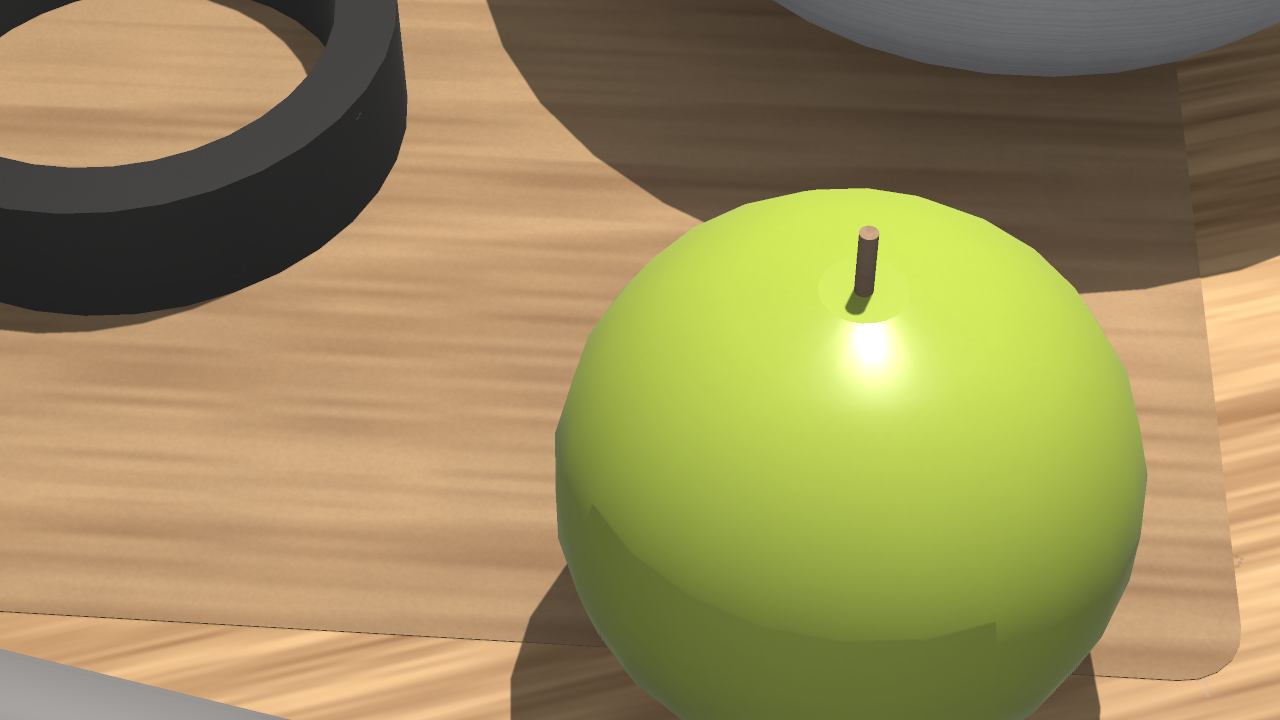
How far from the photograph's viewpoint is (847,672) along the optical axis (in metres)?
0.293

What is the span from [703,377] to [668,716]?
7.0 cm

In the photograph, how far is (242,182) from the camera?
1.268 ft

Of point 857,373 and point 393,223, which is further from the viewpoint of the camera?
point 393,223

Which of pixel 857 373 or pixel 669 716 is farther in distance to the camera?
pixel 669 716

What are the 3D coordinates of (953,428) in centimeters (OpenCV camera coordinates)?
(3.8, 0.8, 28.9)

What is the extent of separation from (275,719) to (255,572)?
4.7cm

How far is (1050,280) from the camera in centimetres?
31.2

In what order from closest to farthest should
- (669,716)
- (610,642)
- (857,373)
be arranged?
(857,373), (610,642), (669,716)

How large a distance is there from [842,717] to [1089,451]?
0.046 meters

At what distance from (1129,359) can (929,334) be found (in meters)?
0.106

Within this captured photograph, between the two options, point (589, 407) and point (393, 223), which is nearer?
point (589, 407)

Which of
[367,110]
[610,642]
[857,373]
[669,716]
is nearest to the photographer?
[857,373]

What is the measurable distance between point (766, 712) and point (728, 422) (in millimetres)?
39

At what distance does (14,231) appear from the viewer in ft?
1.264

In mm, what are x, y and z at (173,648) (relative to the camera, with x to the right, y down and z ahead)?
(-70, 43, 353)

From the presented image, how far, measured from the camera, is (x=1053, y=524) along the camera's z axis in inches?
11.56

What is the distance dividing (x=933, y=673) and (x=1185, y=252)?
139 mm

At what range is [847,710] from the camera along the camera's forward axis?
297 millimetres

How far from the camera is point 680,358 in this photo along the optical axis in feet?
0.981

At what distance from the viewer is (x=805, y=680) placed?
29.5 cm

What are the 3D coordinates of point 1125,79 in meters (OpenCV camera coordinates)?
(0.090, -0.052, 0.437)

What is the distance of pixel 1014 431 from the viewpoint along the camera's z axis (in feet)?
0.957
